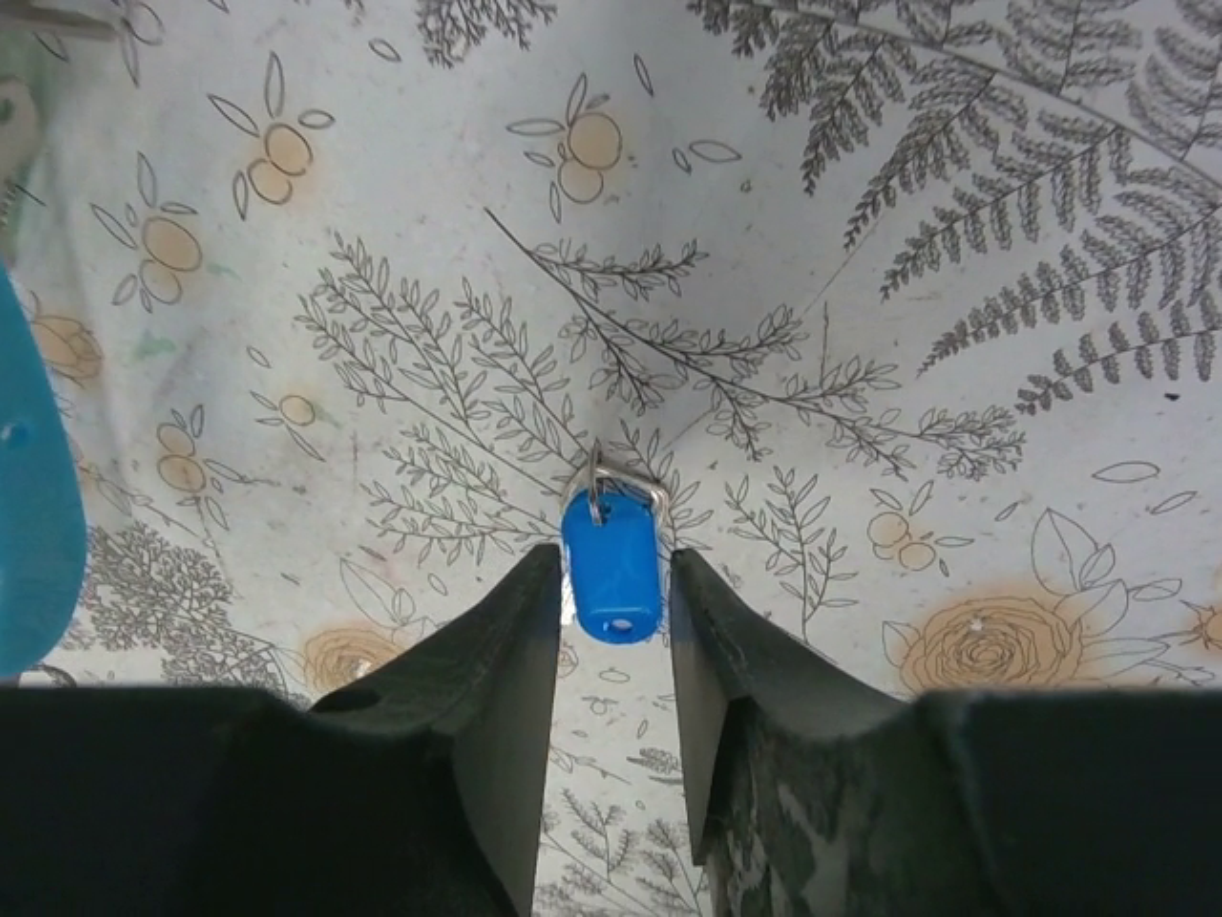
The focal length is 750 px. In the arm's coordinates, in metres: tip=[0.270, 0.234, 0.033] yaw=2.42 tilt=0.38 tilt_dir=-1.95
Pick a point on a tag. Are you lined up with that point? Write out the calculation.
Tag: pixel (613, 574)
Where the gripper would land: (632, 486)
Error right in the image ≈ -0.003 m
Error up in the image ≈ -0.020 m
Image right, in the arm's axes = (cos(yaw), sin(yaw)) = (cos(2.42), sin(2.42)) = (-0.751, 0.661)
Image up, in the arm's axes = (-sin(yaw), cos(yaw)) = (-0.661, -0.751)
Move = error right · image right + error up · image up = -0.003 · (-0.751, 0.661) + (-0.020) · (-0.661, -0.751) = (0.015, 0.013) m
Goal = tip + move = (0.270, 0.234) + (0.015, 0.013) = (0.285, 0.247) m
Distance to move = √(0.015² + 0.013²) = 0.01985 m
Lined up (within 0.02 m)? 0.01985 < 0.02, so yes
